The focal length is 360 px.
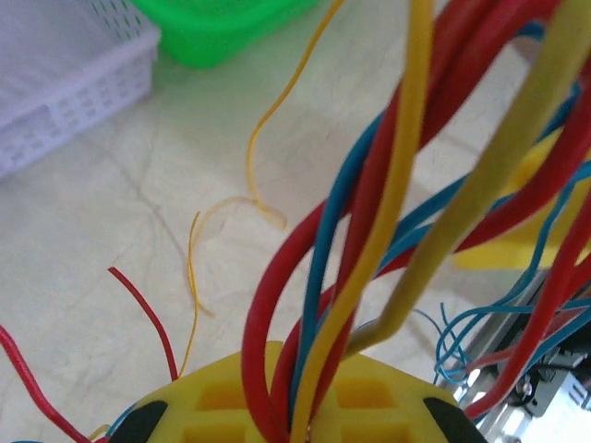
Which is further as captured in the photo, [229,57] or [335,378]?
[229,57]

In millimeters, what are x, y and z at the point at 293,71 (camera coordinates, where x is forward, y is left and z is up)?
(365, -3, 153)

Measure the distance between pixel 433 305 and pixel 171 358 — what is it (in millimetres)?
242

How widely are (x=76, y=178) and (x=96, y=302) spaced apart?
99 millimetres

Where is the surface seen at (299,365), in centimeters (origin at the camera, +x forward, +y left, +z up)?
(6.1, -0.2, -2.4)

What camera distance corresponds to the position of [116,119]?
0.995 feet

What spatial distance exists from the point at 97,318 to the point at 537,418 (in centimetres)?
41.3

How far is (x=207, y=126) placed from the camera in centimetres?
32.5

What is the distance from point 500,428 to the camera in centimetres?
33.9

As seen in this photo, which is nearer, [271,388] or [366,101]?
[271,388]

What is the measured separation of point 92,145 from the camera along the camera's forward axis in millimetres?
293

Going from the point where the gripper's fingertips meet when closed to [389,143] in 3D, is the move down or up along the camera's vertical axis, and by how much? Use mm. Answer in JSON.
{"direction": "up", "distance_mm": 46}

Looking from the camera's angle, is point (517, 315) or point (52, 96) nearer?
point (52, 96)

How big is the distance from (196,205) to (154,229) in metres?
0.039

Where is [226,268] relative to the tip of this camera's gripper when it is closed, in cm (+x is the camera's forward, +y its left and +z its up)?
(20.9, 5.4, -0.3)

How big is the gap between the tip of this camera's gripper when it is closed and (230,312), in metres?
0.211

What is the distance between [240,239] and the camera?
1.020ft

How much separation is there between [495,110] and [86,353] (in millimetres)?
491

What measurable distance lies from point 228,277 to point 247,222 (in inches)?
1.96

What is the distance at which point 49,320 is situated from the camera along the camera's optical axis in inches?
10.14

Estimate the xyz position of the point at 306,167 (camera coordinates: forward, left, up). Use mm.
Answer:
(344, -15, 52)

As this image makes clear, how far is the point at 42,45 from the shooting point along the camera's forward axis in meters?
0.298

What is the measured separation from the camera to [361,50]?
1.304 feet

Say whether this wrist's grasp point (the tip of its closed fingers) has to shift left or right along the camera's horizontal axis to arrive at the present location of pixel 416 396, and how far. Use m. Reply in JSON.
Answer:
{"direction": "right", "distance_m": 0.022}

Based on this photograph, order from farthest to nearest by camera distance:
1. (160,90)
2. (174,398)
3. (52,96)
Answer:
(160,90), (52,96), (174,398)

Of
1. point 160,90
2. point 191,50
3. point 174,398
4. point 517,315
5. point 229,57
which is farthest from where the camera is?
point 517,315

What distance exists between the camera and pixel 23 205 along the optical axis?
269 millimetres
